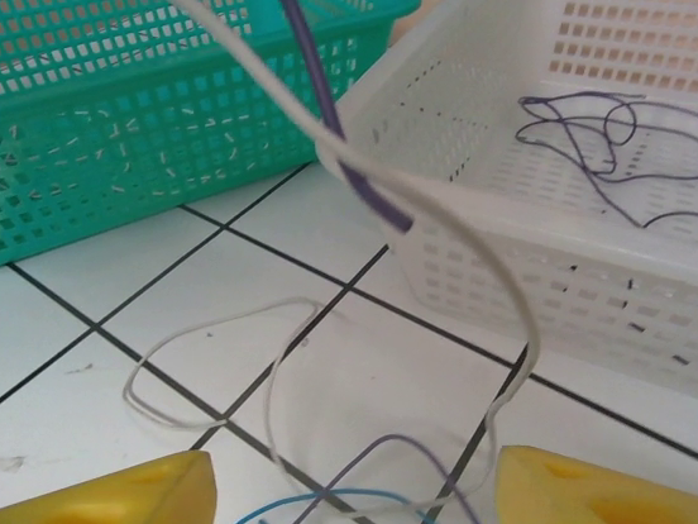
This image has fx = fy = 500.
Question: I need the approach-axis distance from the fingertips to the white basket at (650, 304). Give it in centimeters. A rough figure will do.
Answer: 9 centimeters

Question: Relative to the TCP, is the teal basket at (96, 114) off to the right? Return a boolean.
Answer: false

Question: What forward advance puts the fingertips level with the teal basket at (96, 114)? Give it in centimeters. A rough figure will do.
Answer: 20 centimeters

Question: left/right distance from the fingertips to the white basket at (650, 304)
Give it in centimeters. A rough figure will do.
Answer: 11 centimeters to the right

